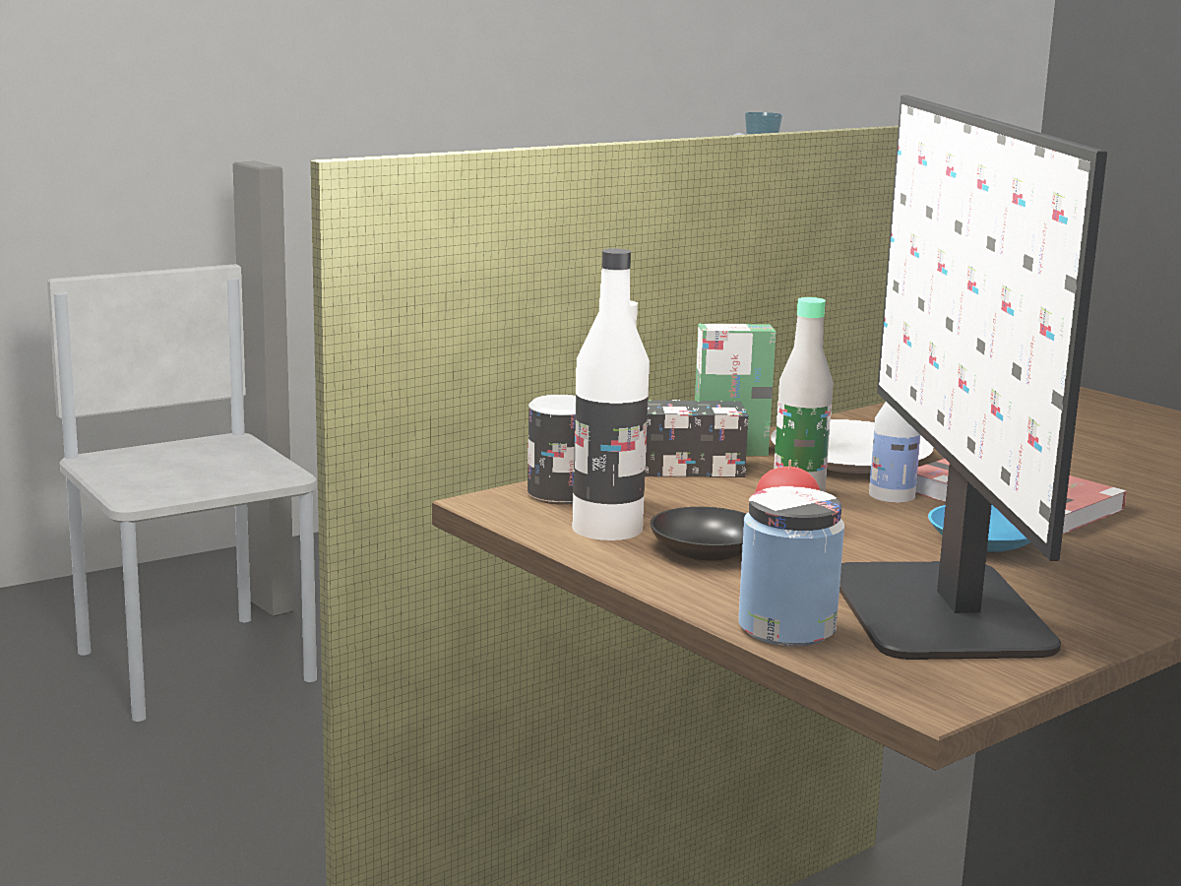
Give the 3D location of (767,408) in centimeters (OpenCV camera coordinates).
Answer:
(21.8, -4.3, 198.9)

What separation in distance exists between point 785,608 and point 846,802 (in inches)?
59.14

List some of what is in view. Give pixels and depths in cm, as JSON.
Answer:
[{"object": "bottle", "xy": [894, 458], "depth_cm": 183.2}, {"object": "can", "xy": [551, 449], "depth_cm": 178.5}]

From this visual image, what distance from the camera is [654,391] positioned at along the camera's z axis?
2.289 meters

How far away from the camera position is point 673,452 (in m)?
1.906

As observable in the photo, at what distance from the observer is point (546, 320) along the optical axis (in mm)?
2131

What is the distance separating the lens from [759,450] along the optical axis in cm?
200.4

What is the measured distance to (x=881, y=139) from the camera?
246.8cm

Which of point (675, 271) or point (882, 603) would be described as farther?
point (675, 271)

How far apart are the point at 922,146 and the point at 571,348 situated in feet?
2.344

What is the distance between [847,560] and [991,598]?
0.553 ft

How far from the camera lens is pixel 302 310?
4228mm

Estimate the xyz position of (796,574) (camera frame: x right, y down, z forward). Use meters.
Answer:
(0.182, 0.116, 1.419)

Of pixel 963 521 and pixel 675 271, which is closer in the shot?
pixel 963 521

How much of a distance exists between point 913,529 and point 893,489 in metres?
0.093

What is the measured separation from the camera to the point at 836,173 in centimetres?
242.2

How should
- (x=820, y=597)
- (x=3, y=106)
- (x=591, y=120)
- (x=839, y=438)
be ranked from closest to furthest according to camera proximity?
(x=820, y=597), (x=839, y=438), (x=3, y=106), (x=591, y=120)

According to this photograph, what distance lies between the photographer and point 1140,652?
145.5 centimetres
